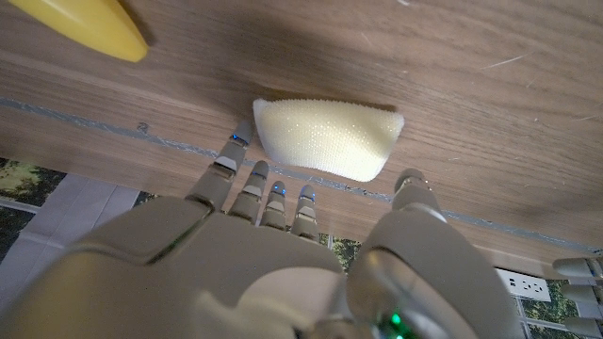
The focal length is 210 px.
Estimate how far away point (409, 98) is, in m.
0.14
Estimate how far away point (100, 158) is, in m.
0.34
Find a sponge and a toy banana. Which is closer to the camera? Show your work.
Sponge: pixel (329, 137), depth: about 15.6 cm
Toy banana: pixel (80, 25), depth: about 10.4 cm
Comparison: 10.4 < 15.6
Closer to the camera: toy banana
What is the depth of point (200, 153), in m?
0.26
